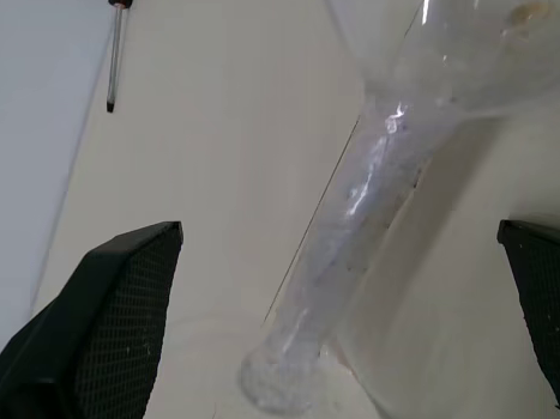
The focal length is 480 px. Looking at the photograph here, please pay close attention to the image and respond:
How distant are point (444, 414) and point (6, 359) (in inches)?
4.18

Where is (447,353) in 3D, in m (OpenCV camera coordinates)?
(0.044, 0.038, 0.124)

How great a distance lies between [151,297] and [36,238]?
0.55m

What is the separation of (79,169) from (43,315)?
519 millimetres

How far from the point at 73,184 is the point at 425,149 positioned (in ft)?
1.69

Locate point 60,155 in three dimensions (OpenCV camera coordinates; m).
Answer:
(-0.242, -0.061, 0.527)

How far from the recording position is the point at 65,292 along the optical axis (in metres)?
0.07

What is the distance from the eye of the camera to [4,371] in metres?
0.06

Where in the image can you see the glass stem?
[357, 204]

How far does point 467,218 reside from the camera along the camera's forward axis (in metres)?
0.12

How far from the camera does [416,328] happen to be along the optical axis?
0.439 ft

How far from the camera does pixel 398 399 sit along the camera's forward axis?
0.14 metres

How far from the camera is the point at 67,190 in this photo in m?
0.56

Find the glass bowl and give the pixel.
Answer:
(492, 0)

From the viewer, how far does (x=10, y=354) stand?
0.198 ft

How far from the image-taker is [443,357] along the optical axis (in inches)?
4.95
